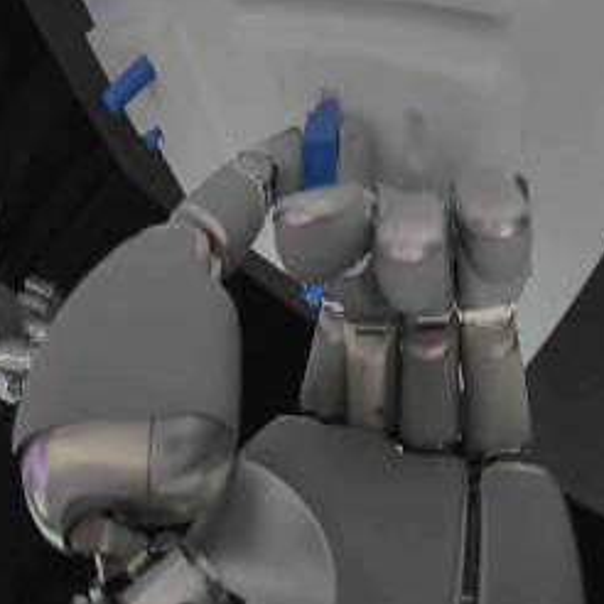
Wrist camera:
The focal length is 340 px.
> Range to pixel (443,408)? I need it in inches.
About 3.5 inches
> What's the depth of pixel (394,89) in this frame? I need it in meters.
About 0.100 meters
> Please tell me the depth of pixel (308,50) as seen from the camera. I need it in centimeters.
About 10.9 centimeters
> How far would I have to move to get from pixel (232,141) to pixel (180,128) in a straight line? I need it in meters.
About 0.056 meters
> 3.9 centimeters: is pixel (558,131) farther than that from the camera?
Yes
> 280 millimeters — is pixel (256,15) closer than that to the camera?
Yes
